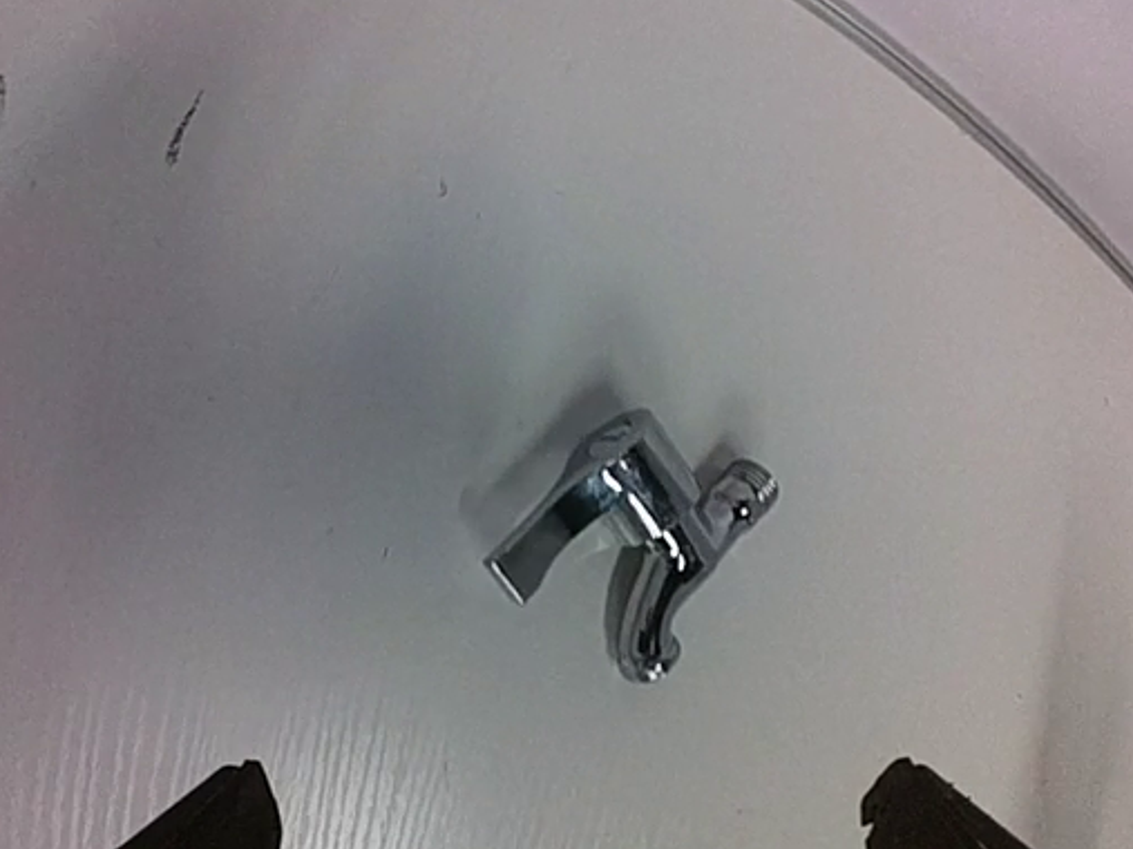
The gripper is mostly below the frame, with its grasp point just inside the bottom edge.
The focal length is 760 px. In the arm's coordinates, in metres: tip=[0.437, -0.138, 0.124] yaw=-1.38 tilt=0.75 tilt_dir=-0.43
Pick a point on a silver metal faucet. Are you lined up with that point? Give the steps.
Silver metal faucet: pixel (629, 479)
Spot straight below the gripper: (375, 669)
Gap right in the picture ≈ 0.063 m
Gap up in the picture ≈ 0.053 m
Picture right, in the arm's axes = (cos(yaw), sin(yaw)) = (cos(-1.38), sin(-1.38)) = (0.190, -0.982)
Picture up, in the arm's axes = (-sin(yaw), cos(yaw)) = (0.982, 0.190)
Move = gap right * picture right + gap up * picture up = 0.063 * (0.190, -0.982) + 0.053 * (0.982, 0.190) = (0.064, -0.052) m
New position = tip + move = (0.437, -0.138) + (0.064, -0.052) = (0.501, -0.190) m
Length of the move = sqrt(0.064^2 + (-0.052)^2) = 0.082 m
Lined up (within 0.02 m)? 0.082 >= 0.02, so no
